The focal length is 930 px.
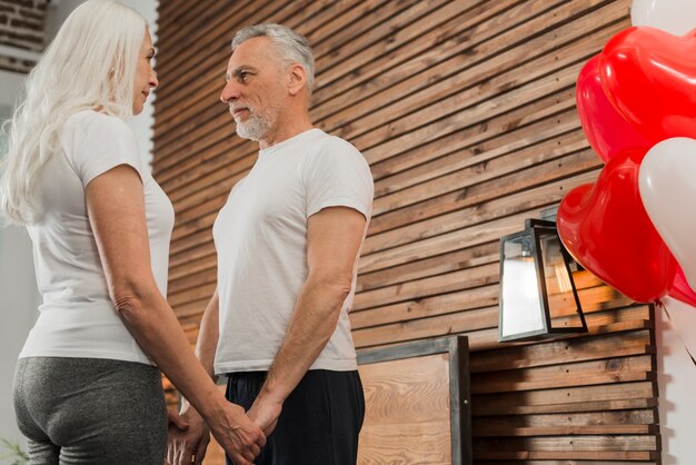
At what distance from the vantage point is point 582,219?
216 centimetres

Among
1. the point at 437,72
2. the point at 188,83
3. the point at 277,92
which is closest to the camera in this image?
the point at 277,92

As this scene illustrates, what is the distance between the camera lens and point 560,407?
110 inches

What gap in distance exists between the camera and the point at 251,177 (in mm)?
2096

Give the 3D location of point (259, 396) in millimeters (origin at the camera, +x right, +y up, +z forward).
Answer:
(-170, -315, 1785)

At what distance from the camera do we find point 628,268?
2094 millimetres

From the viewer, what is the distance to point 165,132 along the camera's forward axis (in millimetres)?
5598

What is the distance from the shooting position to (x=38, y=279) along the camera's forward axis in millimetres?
1689

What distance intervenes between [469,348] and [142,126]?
11.1ft

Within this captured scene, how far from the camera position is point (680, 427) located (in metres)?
2.48

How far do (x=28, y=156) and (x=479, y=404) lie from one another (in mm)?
1952

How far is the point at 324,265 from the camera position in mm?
1828

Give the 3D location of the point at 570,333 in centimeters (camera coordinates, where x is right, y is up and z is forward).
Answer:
(64, -29, 268)

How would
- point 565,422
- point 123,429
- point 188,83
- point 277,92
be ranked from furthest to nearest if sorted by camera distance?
point 188,83, point 565,422, point 277,92, point 123,429

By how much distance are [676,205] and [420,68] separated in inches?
75.2

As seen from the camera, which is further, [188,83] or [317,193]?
[188,83]

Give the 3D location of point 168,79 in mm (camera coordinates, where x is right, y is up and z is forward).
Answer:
(-1089, 927, 5637)

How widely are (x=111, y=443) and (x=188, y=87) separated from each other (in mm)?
4151

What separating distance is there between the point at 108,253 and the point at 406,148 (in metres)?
2.17

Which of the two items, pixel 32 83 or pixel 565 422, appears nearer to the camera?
pixel 32 83

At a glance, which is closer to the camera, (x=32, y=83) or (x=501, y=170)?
(x=32, y=83)

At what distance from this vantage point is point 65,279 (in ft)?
5.26

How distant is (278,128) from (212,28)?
3325mm
